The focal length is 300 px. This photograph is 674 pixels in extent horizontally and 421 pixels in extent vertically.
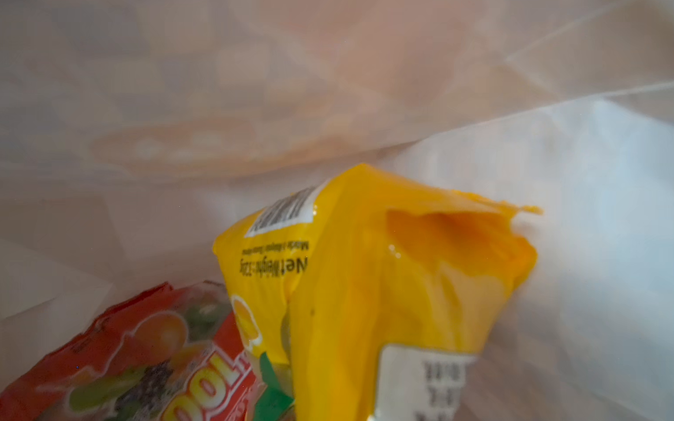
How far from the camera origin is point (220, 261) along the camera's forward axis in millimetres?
102

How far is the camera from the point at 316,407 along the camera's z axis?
53mm

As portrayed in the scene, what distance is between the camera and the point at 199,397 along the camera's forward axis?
163 millimetres

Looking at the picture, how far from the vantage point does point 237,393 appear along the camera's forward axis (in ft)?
0.550

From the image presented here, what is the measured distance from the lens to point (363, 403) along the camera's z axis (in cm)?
5.0

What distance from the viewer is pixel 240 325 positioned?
0.099 meters

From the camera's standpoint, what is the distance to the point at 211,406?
0.162 m

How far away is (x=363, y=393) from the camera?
0.050 meters

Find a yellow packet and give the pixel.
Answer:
(382, 308)

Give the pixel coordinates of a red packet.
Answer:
[131,378]
